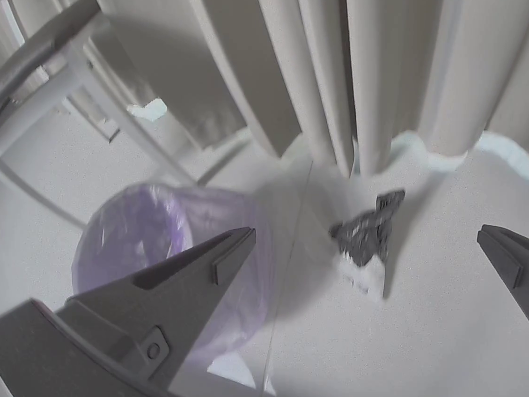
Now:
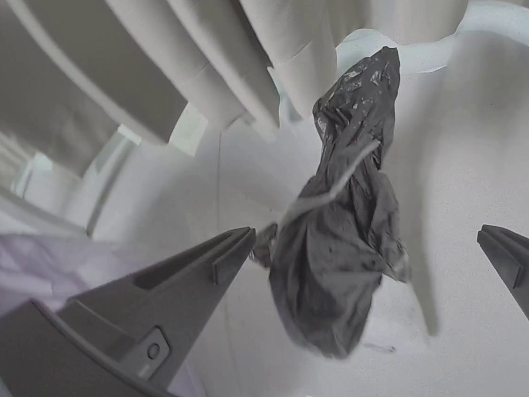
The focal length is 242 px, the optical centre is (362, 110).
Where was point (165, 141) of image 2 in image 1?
[279, 156]
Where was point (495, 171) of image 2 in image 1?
[448, 238]
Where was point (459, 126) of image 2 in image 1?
[441, 208]
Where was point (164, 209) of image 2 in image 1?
[267, 193]
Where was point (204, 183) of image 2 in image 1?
[297, 187]
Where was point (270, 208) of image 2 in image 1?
[332, 213]
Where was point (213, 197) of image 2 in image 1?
[301, 196]
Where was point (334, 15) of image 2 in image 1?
[398, 125]
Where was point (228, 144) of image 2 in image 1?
[317, 171]
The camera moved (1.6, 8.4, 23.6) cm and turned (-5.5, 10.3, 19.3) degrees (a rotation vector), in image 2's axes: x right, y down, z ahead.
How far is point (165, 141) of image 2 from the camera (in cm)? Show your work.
Same point in image 1: (279, 156)
Lens distortion: too large to triangulate
Depth ≈ 25.9 cm
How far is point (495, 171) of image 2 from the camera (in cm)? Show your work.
Same point in image 1: (448, 238)
Lens distortion: too large to triangulate
Depth ≈ 21.8 cm
